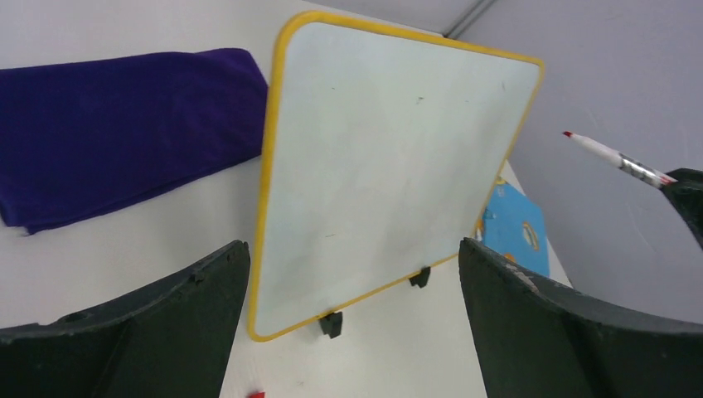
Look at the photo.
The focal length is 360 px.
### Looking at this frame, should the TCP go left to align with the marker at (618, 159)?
no

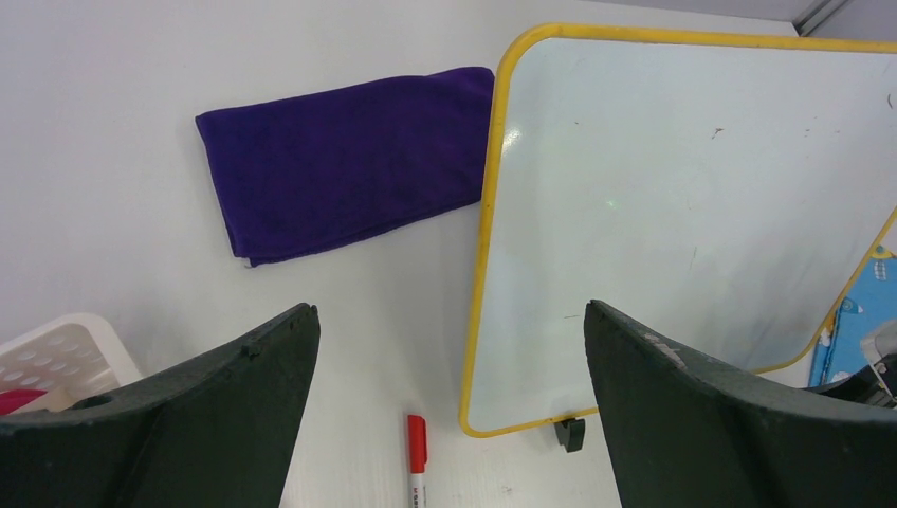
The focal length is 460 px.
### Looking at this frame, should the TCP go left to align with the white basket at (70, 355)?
yes

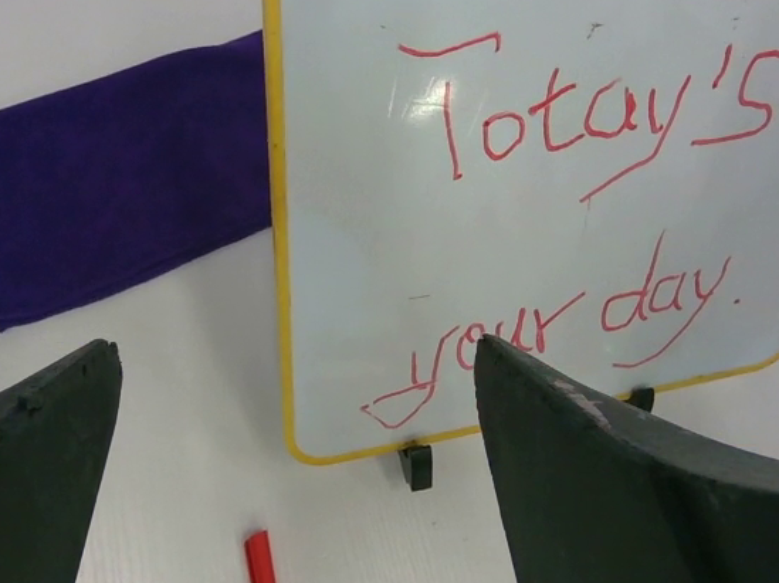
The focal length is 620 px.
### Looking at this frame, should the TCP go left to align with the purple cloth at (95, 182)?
yes

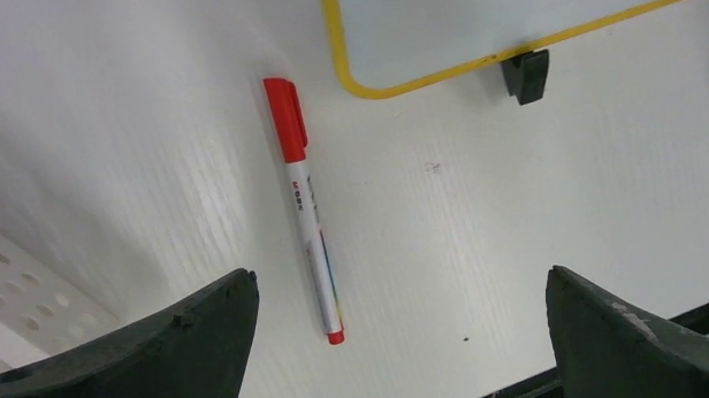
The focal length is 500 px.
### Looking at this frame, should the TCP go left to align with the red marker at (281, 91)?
yes

